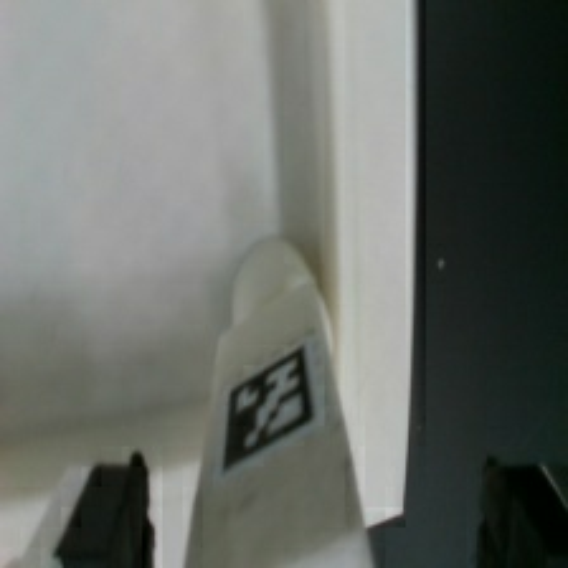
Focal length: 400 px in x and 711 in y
Of the pair point 105,401 and point 513,196, the one farther out is point 513,196.
Depth-wise, point 419,155 exceeds point 406,201 by three centimetres.
The straight-line distance between point 105,401 and point 384,508 is eleven centimetres.
The distance separating point 82,110 and point 419,155 is roughly thirteen centimetres.
The distance between the lens and point 384,508 is sixteen centimetres.
